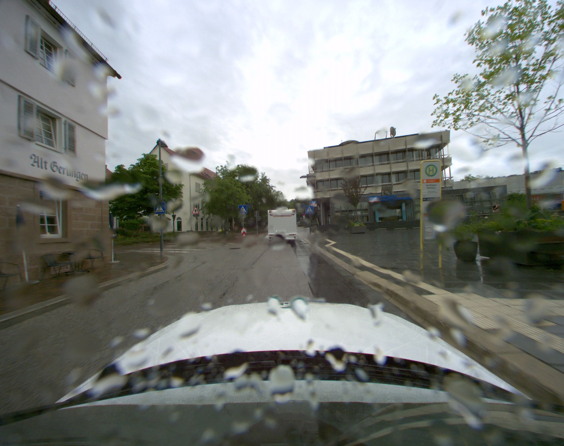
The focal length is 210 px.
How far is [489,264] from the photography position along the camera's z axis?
6410mm

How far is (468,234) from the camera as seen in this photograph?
263 inches

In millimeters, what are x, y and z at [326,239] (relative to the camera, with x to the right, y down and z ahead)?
(3299, 1437, 17271)

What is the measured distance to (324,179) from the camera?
37900mm

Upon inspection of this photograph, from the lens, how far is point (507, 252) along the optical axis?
593 cm

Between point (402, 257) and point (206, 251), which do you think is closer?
point (402, 257)

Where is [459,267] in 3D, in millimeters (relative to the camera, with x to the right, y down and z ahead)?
(4738, 1231, 5750)

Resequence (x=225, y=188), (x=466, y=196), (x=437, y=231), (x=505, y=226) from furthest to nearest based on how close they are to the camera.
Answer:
(x=466, y=196) → (x=225, y=188) → (x=437, y=231) → (x=505, y=226)

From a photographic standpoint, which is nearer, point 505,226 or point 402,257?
point 505,226

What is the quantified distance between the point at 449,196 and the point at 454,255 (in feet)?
91.4

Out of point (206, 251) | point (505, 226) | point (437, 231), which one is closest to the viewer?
point (505, 226)

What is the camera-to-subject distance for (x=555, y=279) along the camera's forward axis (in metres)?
4.31

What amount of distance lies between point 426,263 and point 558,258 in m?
2.84

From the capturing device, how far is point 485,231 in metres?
6.12

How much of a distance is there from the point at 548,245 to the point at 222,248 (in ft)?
46.1

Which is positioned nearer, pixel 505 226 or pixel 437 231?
pixel 505 226

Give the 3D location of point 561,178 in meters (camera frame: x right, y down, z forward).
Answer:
(81.97, -12.75, 62.73)

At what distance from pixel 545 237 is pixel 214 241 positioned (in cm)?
1973

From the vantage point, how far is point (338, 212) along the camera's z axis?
108 feet

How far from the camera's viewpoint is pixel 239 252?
1163 centimetres

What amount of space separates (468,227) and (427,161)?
2.63m

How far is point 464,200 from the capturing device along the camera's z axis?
93.3 ft

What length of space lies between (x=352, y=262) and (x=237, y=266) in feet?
13.8
